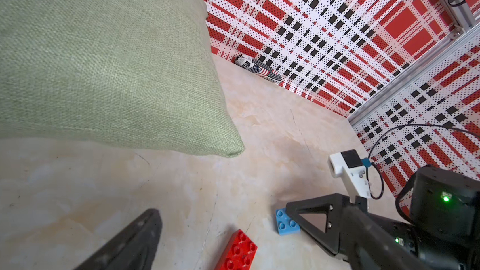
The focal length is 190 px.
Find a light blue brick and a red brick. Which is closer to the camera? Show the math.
Light blue brick: pixel (283, 220), depth ≈ 29.6 cm
Red brick: pixel (235, 257), depth ≈ 22.5 cm
Depths: 22.5 < 29.6
Closer to the camera: red brick
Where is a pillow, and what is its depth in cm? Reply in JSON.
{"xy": [93, 44], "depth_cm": 15.4}
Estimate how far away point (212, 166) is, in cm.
30.5
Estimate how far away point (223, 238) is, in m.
0.249
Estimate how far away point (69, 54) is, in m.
0.145
